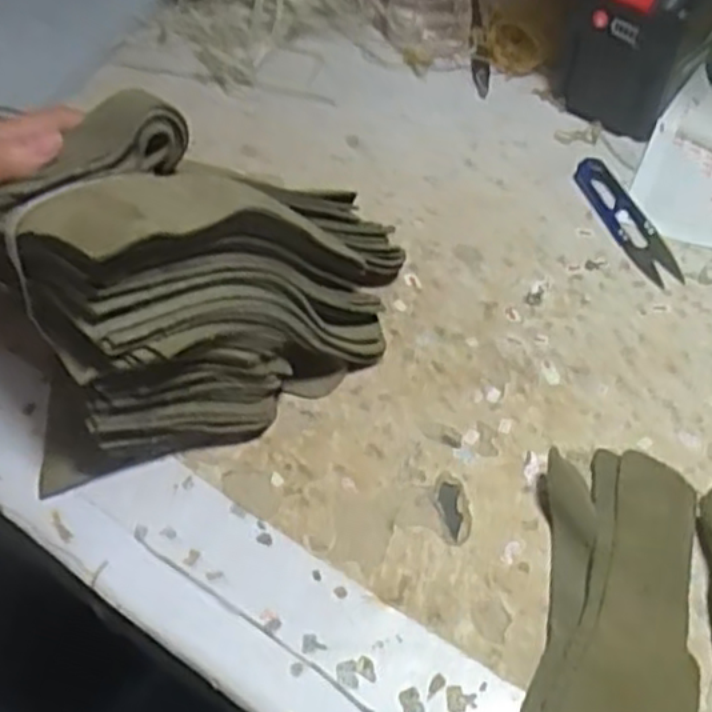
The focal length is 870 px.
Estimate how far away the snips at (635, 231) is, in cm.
50.4
